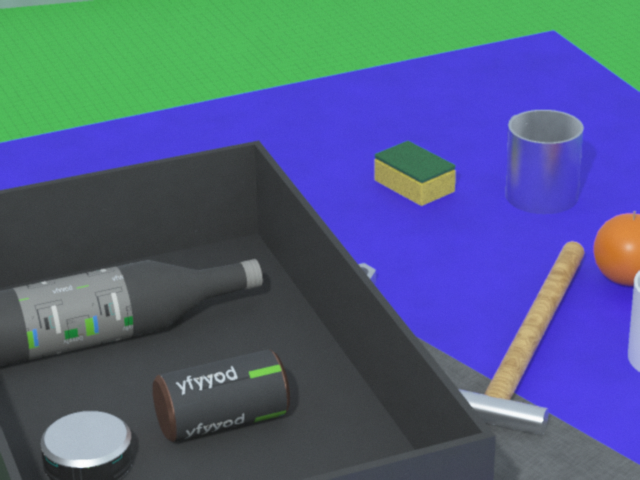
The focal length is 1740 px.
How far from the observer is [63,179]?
6.262 ft

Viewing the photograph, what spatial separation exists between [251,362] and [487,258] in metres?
0.402

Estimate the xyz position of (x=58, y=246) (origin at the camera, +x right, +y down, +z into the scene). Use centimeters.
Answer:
(-29.1, 0.7, 194.1)

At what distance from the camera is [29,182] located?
215.6cm

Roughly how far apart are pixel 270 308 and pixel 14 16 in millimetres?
2880

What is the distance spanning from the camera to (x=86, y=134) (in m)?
2.265

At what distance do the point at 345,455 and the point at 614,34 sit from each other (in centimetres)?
295.5

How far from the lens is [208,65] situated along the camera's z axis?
431.5 cm

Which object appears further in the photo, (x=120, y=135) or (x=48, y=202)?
(x=120, y=135)

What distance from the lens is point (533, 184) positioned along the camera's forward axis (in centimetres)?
205.3

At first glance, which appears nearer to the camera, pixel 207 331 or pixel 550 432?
pixel 550 432

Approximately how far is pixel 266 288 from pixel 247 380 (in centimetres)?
26.5

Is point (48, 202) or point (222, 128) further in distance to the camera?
point (222, 128)

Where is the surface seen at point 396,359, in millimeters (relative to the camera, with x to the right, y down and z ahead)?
(73, 115, 1673)

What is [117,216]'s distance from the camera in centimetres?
195.1

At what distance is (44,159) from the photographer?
220.7 centimetres

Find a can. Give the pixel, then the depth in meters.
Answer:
(221, 395), 1.667 meters

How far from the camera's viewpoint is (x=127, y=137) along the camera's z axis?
2256 millimetres

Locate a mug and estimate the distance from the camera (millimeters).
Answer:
[543,161], 2034 millimeters
